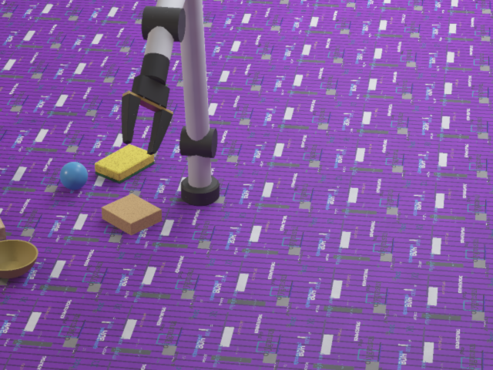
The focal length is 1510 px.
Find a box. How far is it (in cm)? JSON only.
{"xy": [132, 214], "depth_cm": 291.7}
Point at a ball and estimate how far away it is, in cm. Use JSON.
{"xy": [73, 176], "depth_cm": 302.4}
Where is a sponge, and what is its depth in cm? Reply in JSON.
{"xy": [124, 163], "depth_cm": 309.9}
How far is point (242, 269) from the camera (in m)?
2.792
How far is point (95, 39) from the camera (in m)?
3.715
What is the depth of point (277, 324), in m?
2.634
